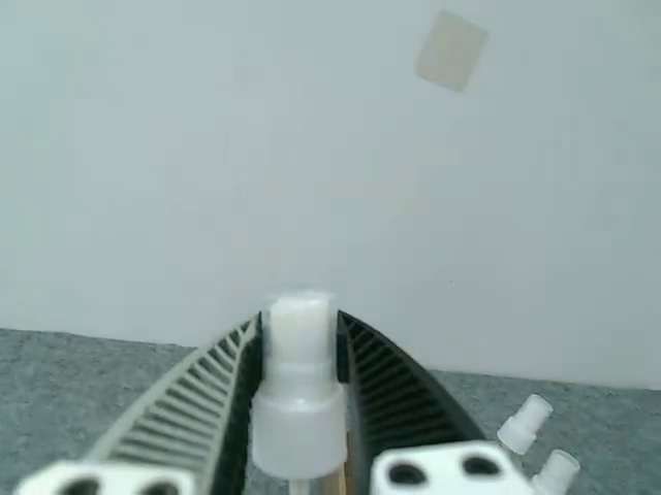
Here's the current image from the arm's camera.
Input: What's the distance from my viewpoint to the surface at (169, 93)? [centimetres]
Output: 45.1 centimetres.
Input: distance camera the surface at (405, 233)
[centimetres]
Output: 55.4 centimetres.
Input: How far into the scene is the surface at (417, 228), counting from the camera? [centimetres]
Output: 55.5 centimetres.
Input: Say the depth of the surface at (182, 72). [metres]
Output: 0.443 metres.
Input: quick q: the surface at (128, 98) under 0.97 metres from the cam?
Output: Yes.
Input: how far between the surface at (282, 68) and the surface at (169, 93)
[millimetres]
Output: 111 millimetres.
